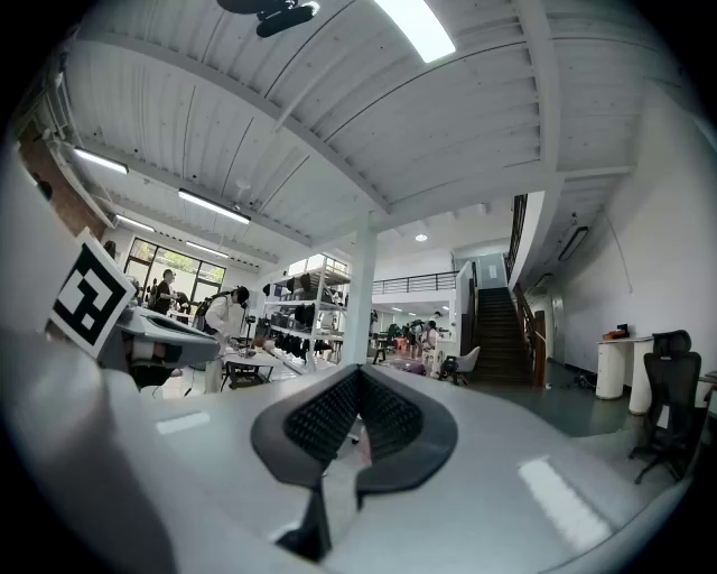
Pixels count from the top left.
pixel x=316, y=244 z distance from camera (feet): 10.8
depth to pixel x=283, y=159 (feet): 5.2
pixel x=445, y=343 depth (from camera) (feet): 10.9
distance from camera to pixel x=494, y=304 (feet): 14.3
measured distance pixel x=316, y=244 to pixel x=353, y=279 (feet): 4.9
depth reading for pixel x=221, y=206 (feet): 6.0
